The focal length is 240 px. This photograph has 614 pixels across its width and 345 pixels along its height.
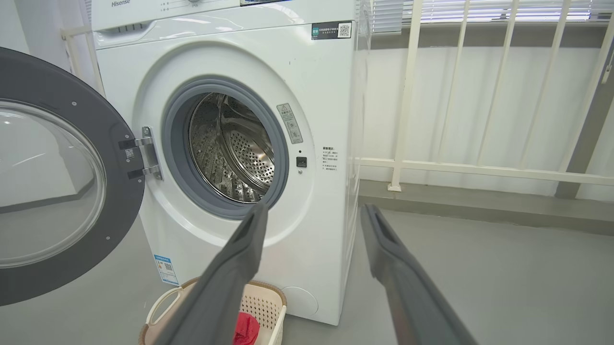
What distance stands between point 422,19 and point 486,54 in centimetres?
36.6

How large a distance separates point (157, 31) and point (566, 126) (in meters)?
1.800

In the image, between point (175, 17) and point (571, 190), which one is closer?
point (175, 17)

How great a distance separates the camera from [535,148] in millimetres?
1225

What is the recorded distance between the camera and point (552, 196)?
50.86 inches

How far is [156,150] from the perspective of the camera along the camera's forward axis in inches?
24.21

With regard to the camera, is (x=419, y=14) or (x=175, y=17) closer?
(x=175, y=17)

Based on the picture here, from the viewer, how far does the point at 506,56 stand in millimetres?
1021

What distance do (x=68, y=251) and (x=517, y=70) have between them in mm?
1824

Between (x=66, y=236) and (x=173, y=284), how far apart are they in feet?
1.250

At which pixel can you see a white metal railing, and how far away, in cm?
[479,167], 124.7 cm

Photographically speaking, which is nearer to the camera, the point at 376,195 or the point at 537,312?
the point at 537,312

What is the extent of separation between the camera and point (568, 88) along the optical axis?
1.100 m

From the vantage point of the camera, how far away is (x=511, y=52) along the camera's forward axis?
3.580ft

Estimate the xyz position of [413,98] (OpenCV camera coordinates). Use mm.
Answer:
(594, -514, 1305)

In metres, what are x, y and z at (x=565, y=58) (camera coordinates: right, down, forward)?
(1.251, -0.638, 1.055)

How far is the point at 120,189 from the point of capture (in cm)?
55.7

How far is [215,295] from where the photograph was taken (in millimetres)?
67
